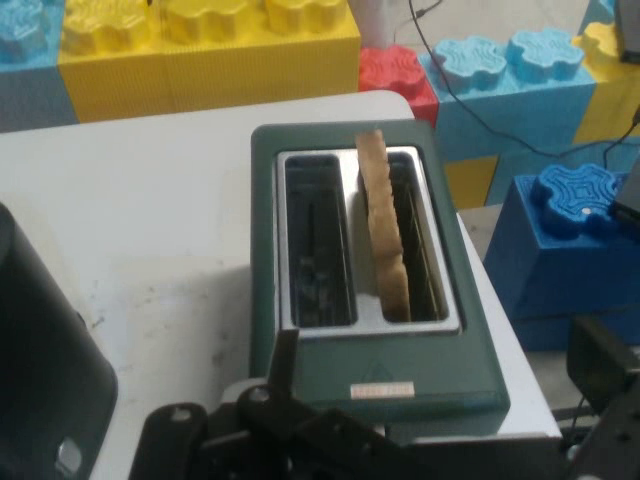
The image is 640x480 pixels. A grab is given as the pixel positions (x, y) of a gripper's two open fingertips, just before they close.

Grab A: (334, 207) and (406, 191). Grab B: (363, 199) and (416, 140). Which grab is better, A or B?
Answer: A

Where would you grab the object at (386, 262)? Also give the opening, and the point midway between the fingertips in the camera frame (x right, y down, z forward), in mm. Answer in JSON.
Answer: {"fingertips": [[339, 218], [405, 211]], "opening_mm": 37, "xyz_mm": [29, -13, 334]}

